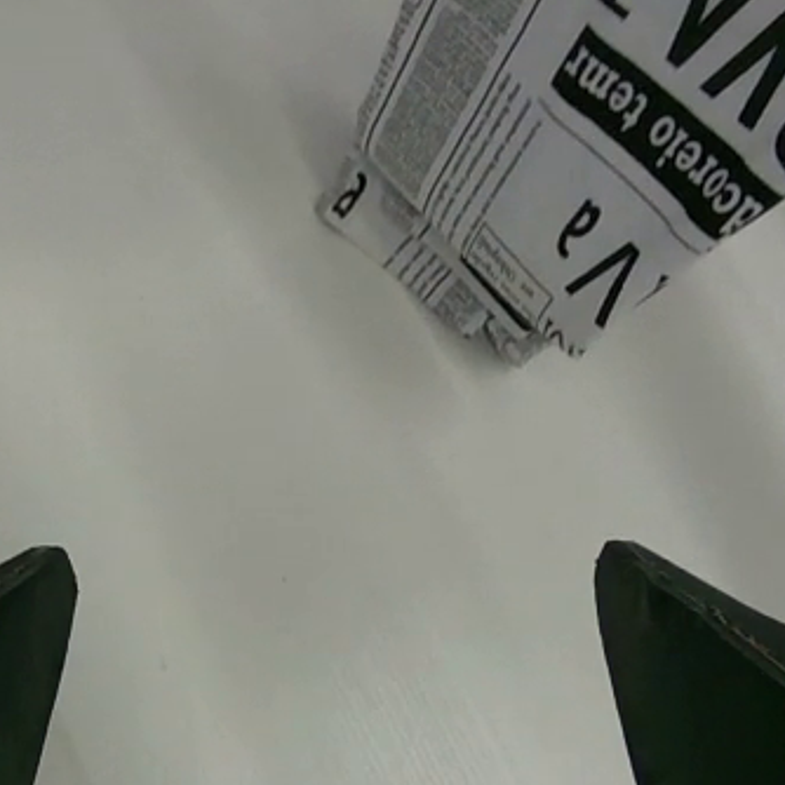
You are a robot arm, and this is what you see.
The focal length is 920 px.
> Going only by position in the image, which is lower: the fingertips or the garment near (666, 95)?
The fingertips.
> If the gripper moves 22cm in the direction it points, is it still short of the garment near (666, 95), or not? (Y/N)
Y.
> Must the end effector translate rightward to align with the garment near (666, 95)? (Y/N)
Y.
